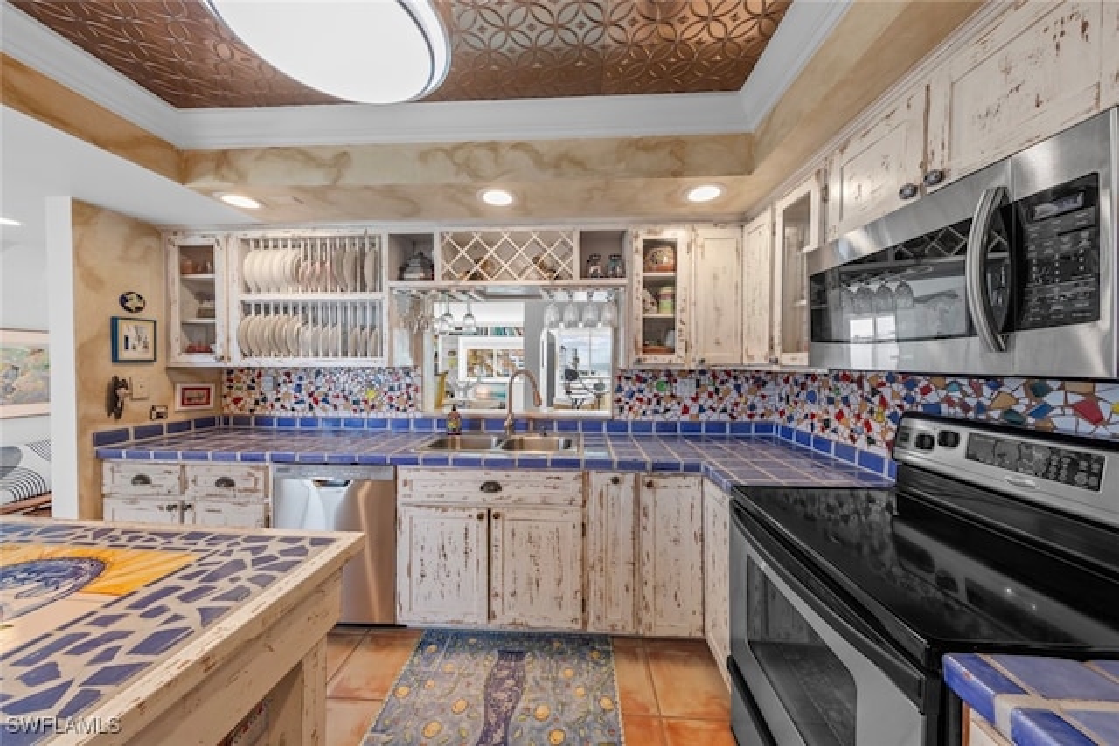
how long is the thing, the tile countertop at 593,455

Tip to tip, the tile countertop at 593,455 measures about 297.8cm.

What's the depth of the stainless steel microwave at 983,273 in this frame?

In camera coordinates, the stainless steel microwave at 983,273 has a depth of 95.5cm.

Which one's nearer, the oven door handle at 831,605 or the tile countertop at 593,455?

Looking at the oven door handle at 831,605 and the tile countertop at 593,455, the camera sits closer to the oven door handle.

